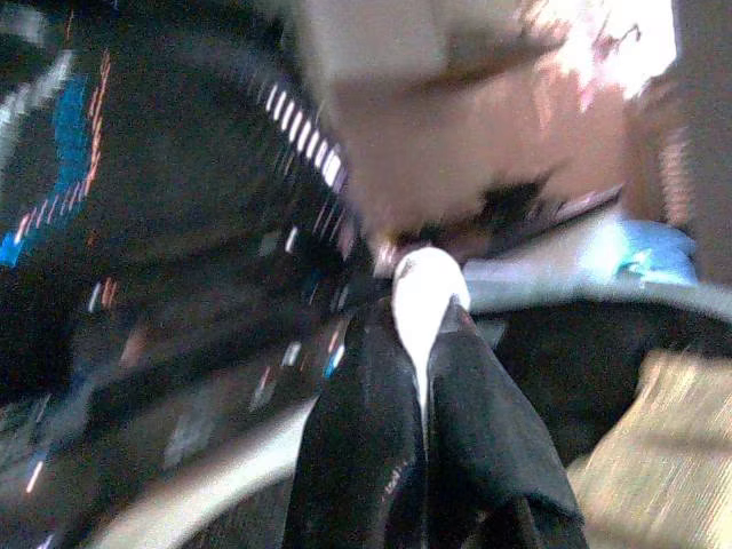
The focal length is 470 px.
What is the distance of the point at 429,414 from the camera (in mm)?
65

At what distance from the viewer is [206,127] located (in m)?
0.449

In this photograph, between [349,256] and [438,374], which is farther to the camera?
[349,256]

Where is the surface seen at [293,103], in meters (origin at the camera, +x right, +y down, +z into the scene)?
(-0.084, -0.189, 0.513)

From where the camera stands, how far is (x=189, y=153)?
43.7 cm

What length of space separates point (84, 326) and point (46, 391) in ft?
0.176

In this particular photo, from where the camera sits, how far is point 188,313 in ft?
1.370

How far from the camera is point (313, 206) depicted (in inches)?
20.40

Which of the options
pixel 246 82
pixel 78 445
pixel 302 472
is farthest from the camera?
pixel 246 82

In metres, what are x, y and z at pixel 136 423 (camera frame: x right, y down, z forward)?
(-0.186, 0.119, 0.371)

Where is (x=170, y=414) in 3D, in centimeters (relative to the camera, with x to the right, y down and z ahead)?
(-16.6, 11.7, 38.8)

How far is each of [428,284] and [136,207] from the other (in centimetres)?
39.2

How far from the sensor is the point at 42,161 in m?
0.373

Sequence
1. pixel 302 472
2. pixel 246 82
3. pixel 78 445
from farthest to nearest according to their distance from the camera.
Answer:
pixel 246 82 → pixel 78 445 → pixel 302 472

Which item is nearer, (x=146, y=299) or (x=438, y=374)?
(x=438, y=374)

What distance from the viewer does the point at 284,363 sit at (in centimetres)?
45.8

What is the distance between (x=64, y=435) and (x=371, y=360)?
368mm

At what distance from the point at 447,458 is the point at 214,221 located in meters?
0.423

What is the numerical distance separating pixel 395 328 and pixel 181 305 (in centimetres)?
38.1

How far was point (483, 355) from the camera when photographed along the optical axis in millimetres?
71

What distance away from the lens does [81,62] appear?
0.398 metres

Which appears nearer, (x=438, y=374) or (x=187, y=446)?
(x=438, y=374)

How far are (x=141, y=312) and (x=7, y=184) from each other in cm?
13.9
